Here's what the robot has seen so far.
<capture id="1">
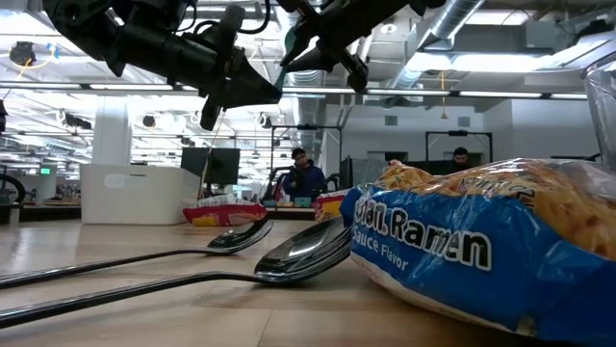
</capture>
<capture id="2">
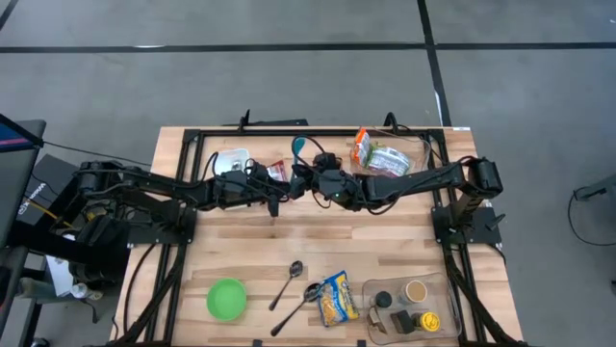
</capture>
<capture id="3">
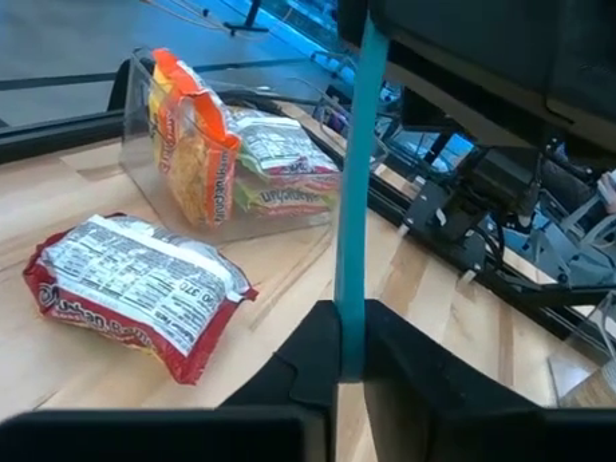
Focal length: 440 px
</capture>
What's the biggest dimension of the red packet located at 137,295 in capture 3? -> 13.2 cm.
